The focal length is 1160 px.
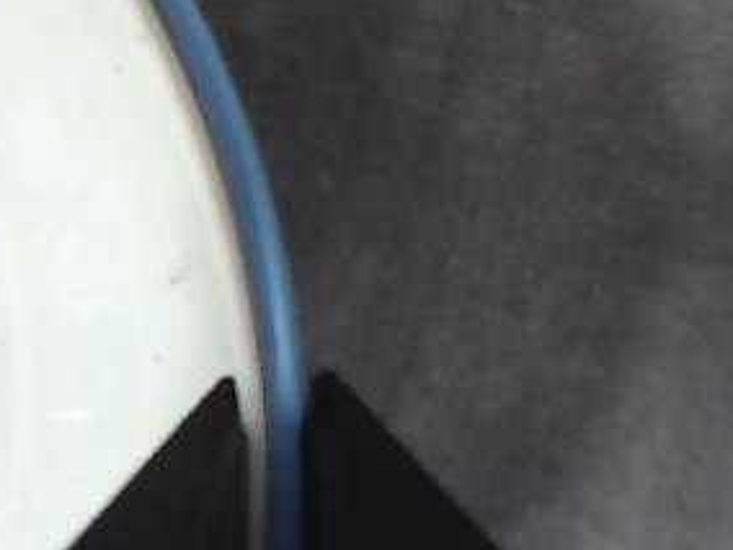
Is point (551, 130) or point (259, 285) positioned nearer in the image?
point (259, 285)

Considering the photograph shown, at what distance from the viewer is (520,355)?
19.1 centimetres

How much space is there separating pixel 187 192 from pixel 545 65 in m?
0.077

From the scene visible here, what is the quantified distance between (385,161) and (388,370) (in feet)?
0.115

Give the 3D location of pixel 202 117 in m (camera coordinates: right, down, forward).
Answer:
(-0.017, -0.016, 0.119)

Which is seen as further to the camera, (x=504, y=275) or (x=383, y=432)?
(x=504, y=275)

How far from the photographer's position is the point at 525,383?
190 mm

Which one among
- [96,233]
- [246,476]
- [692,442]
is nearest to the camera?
[246,476]

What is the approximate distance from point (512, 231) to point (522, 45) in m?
0.031

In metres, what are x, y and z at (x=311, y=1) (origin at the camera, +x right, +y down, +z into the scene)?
(-0.010, -0.049, 0.206)

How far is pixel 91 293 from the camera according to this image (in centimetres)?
15.0

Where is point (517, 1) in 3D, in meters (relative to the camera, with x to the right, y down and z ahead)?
(0.026, -0.046, 0.196)

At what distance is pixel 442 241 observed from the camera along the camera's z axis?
195 millimetres

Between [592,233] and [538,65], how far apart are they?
0.096 feet

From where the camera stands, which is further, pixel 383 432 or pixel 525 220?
pixel 525 220

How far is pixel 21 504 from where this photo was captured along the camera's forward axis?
0.513 feet

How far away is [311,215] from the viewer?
202 mm

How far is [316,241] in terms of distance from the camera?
0.659 ft

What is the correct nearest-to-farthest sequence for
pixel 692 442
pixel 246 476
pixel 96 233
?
pixel 246 476 < pixel 96 233 < pixel 692 442

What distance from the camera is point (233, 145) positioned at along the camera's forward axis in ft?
0.393

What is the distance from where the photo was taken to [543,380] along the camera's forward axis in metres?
0.190

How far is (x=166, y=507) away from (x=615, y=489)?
10.7 cm

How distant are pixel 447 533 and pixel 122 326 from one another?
0.069m
